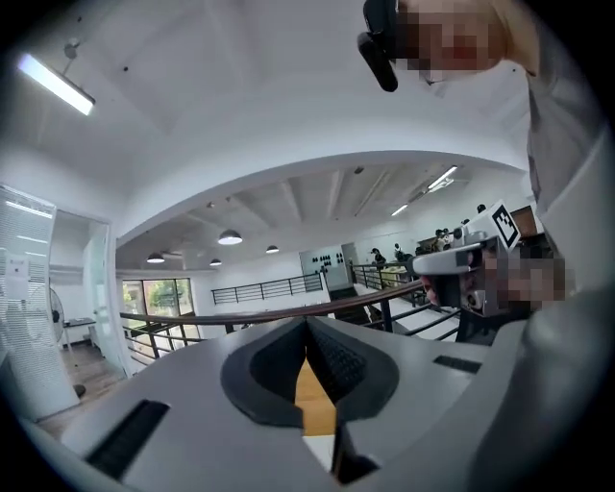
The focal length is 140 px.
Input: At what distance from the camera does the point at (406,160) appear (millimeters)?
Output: I'd say 1146 mm.
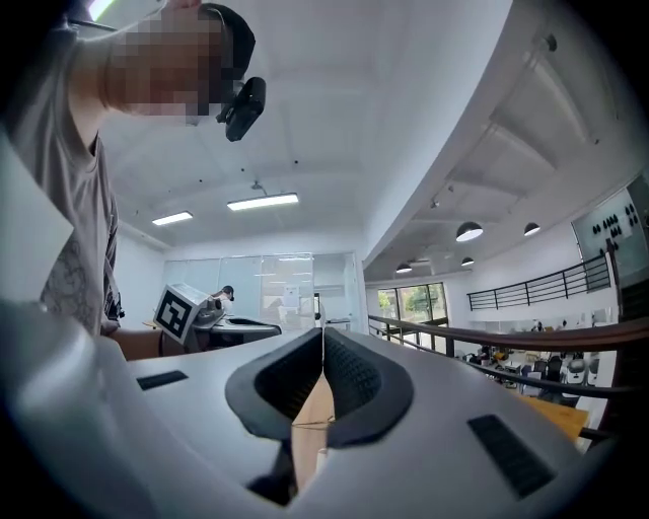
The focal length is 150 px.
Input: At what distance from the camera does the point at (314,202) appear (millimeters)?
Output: I'd say 3369 mm.
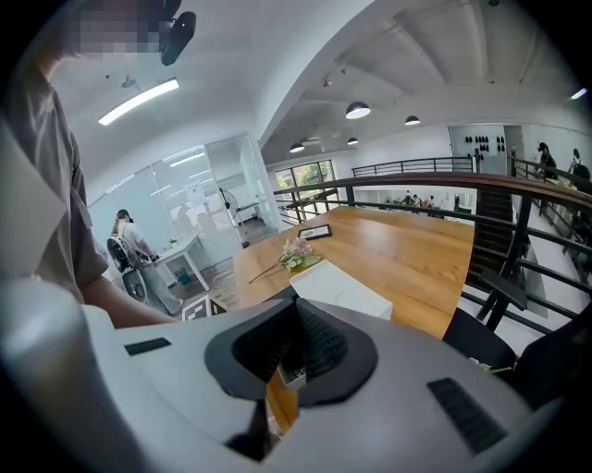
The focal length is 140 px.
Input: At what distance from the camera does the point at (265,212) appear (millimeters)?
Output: I'd say 3351 mm.
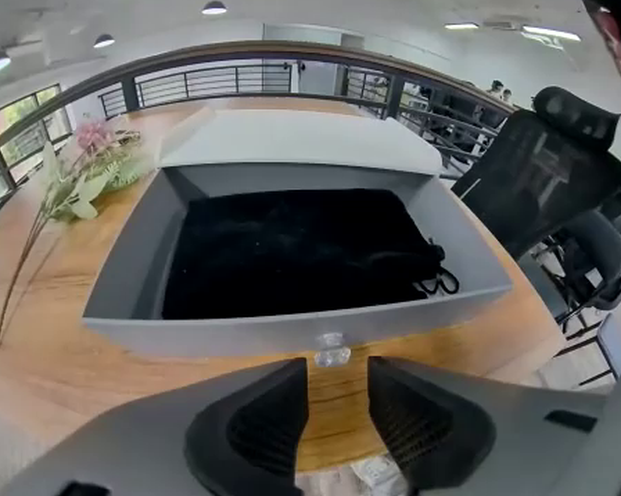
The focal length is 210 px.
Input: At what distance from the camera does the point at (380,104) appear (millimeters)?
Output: I'd say 859 mm.
